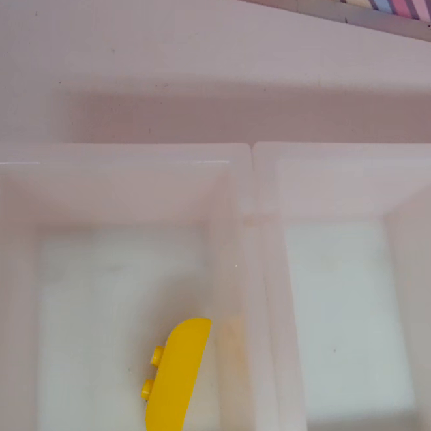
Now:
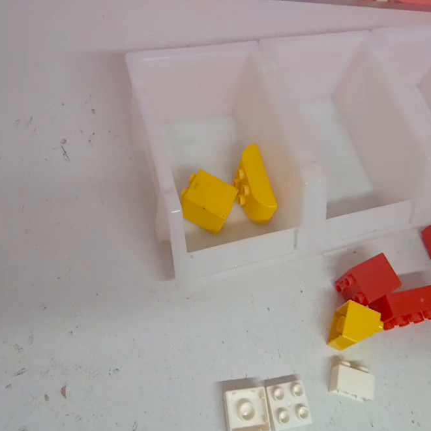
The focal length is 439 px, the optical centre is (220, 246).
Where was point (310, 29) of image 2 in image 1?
[377, 81]
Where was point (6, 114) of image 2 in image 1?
out of view
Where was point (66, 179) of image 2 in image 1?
out of view
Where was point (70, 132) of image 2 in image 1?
out of view
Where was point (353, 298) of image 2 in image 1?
out of view
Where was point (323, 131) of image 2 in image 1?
[355, 280]
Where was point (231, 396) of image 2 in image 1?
out of view
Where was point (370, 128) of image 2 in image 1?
out of view
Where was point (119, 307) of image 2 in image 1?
out of view
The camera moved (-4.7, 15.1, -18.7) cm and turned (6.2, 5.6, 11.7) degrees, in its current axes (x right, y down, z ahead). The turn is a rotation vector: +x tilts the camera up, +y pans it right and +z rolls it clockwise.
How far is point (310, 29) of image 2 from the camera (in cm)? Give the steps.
Same point in image 1: (377, 81)
Lens distortion: small, but non-square pixels can throw off triangulation
Depth by eye ≈ 53.4 cm
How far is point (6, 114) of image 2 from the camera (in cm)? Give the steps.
Same point in image 1: out of view, so can't triangulate
Depth by eye ≈ 40.9 cm
